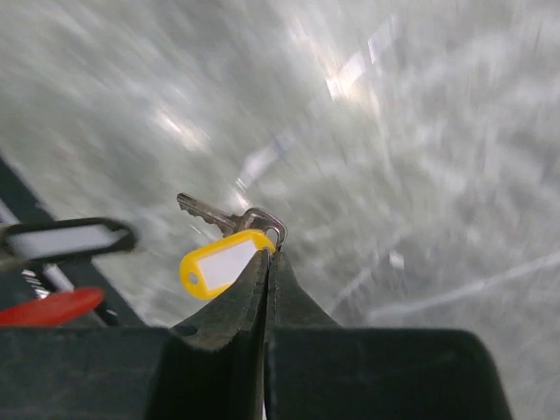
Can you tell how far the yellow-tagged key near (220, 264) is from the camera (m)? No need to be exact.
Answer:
I'd say 0.16 metres.
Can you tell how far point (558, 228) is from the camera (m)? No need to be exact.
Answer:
I'd say 0.17 metres.
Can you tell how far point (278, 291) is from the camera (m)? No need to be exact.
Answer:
I'd say 0.10 metres.
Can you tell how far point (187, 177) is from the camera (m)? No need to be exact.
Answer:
I'd say 0.21 metres.
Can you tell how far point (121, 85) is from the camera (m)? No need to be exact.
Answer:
I'd say 0.22 metres.
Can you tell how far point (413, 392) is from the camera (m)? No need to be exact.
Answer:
I'd say 0.03 metres.
